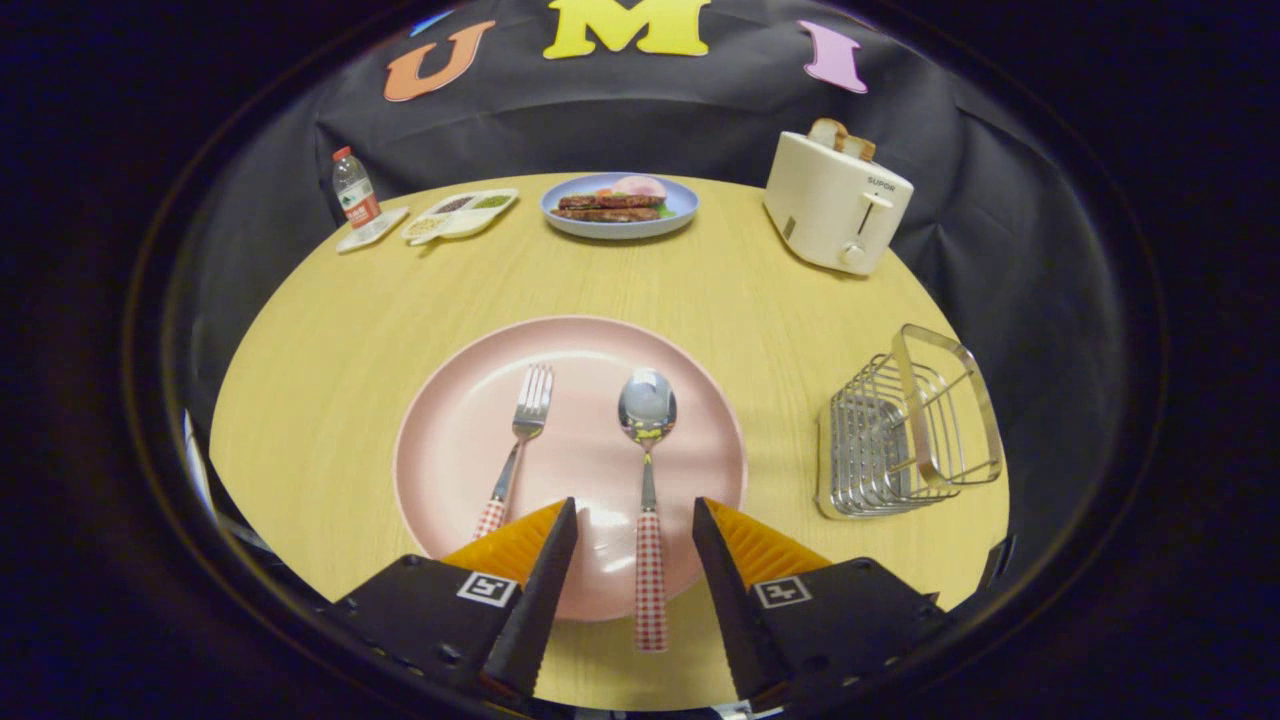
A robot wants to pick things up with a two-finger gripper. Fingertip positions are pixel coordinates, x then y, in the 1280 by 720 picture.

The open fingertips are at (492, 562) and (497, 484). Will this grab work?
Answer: No

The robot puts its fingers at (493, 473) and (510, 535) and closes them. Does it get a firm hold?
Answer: No

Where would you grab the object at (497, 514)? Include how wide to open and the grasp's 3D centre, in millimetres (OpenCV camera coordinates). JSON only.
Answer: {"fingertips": [[456, 493], [547, 512]], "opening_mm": 57, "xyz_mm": [-83, 86, 149]}

